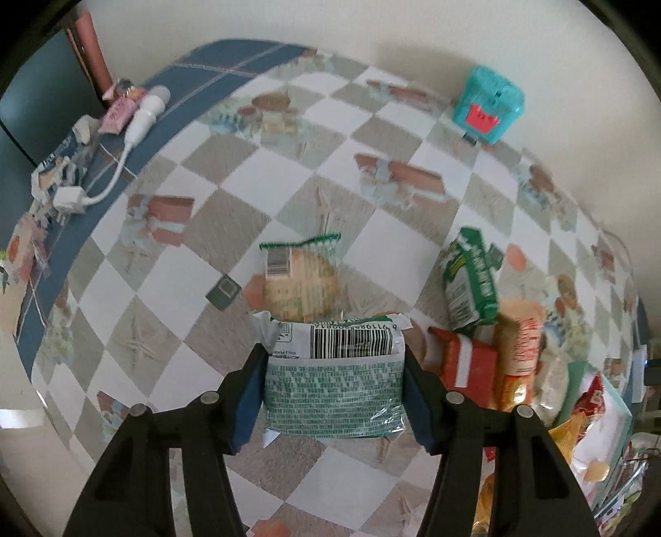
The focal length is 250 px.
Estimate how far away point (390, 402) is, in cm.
9.6
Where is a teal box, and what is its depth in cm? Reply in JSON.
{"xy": [490, 105], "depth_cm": 20.1}
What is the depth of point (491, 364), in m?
0.145
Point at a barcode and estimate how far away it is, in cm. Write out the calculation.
Position in the image: (326, 342)
Edge pixels: (310, 342), (393, 342)
Size in the image = 393 - 310 = 83 px
Real size ~ 3.3 cm
Depth = focal length * real size / size in the image = 250 * 3.3 / 83 = 9.9 cm
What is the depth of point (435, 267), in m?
0.198
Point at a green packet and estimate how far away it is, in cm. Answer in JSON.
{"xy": [471, 295], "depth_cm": 15.0}
